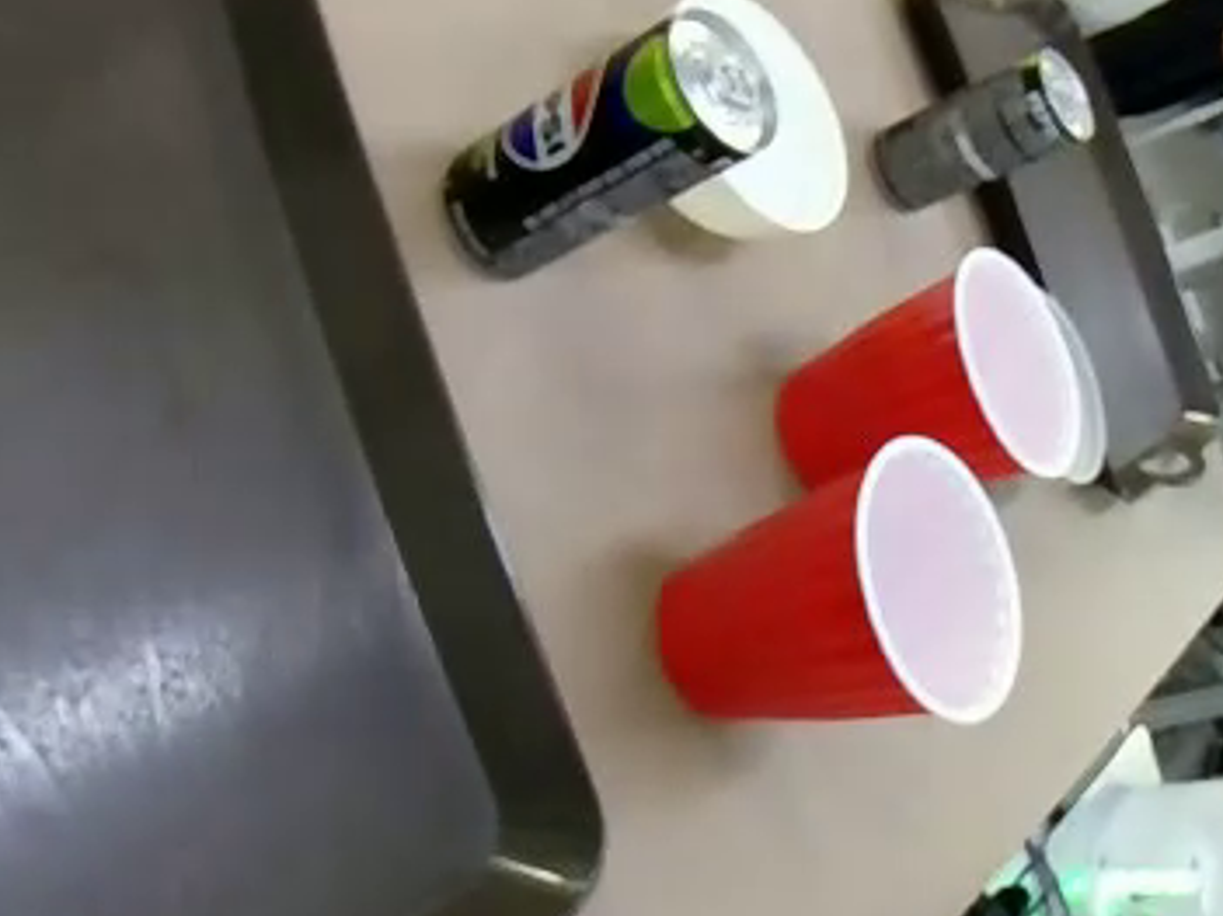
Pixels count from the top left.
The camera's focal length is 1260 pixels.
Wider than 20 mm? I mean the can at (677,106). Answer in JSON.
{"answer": true}
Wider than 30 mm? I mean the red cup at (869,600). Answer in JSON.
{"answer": true}
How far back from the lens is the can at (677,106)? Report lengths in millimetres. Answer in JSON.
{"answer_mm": 379}
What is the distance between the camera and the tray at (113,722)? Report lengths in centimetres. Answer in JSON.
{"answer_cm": 30.4}
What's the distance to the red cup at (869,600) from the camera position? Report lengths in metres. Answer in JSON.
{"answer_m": 0.396}
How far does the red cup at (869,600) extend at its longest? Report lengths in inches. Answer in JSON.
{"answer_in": 5.0}
